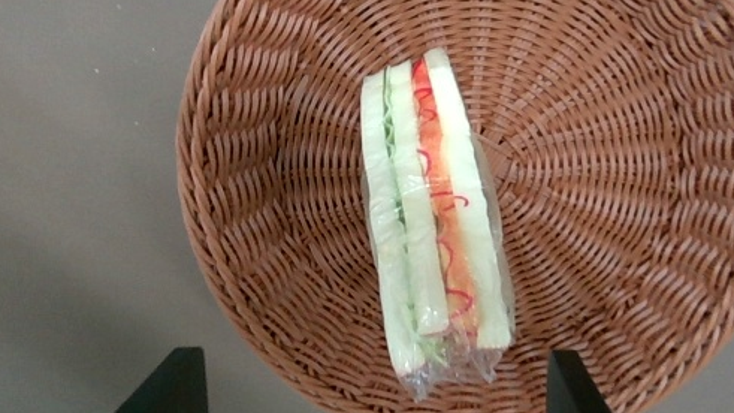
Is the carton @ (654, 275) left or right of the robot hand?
can't see any carton

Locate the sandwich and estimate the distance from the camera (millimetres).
(434, 217), 236 millimeters

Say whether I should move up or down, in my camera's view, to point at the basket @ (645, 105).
up

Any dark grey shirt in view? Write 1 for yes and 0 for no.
0

